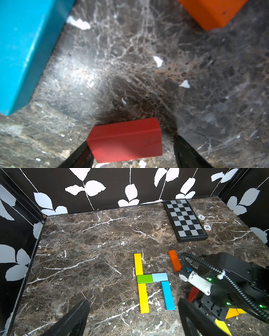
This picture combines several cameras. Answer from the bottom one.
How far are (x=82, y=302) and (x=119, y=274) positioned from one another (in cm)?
30.8

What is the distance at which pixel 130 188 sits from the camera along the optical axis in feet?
1.76

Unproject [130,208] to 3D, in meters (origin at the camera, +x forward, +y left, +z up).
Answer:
(0.582, 0.009, 0.236)

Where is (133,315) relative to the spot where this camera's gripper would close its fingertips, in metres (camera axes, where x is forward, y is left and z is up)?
(0.230, -0.004, -0.161)

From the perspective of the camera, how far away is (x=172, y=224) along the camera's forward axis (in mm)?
513

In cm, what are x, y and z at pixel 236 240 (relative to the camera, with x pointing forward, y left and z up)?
(48.4, -53.7, 4.4)

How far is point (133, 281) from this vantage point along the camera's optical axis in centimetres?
37.8

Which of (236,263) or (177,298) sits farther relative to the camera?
(177,298)

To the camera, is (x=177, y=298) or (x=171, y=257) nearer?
(x=177, y=298)

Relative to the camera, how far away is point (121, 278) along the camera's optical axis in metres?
0.38

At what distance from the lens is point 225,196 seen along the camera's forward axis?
25.83 inches

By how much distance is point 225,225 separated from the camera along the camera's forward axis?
0.53m

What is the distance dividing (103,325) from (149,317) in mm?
156

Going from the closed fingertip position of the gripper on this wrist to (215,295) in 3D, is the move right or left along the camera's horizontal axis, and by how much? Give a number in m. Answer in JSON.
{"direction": "right", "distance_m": 0.205}

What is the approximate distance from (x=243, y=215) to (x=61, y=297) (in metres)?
1.05

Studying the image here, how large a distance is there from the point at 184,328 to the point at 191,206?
25.02 inches

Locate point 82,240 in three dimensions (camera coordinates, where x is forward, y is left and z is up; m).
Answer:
(0.465, 0.244, 0.041)

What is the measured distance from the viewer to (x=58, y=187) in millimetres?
463

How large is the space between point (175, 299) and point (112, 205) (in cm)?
57.5

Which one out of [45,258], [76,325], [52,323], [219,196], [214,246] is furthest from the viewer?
[219,196]

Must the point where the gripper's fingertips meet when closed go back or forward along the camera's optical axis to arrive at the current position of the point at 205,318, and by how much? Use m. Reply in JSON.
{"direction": "back", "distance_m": 0.029}

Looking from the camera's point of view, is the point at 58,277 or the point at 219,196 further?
the point at 219,196

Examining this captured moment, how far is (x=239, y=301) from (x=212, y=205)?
650 mm

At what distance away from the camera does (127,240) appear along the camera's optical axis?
471 mm

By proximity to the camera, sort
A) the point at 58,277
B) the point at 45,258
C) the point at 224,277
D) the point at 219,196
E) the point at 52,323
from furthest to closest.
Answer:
1. the point at 219,196
2. the point at 45,258
3. the point at 58,277
4. the point at 52,323
5. the point at 224,277

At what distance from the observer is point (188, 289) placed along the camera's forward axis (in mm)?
367

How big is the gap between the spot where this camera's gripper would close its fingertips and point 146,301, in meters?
0.27
